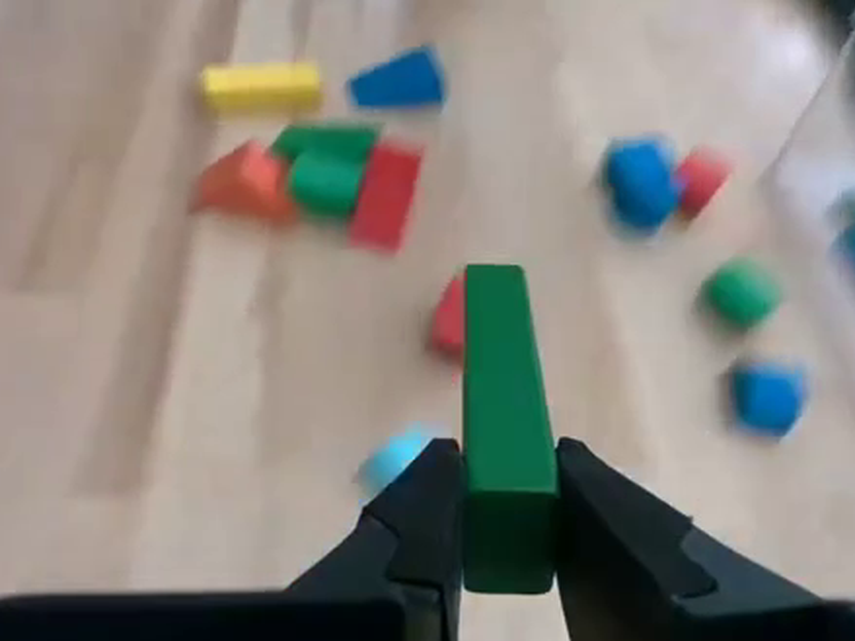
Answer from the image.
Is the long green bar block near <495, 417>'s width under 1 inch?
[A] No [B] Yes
[B]
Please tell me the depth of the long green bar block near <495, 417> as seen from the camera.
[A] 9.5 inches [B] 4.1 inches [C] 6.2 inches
[B]
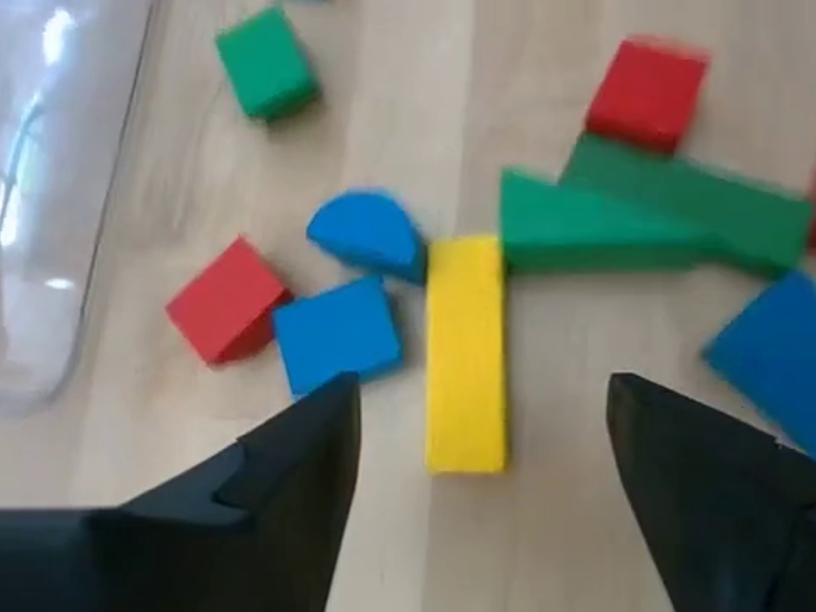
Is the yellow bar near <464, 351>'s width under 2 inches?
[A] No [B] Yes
[B]
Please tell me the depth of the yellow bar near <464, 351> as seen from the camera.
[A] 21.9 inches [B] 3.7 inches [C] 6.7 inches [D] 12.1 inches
[C]
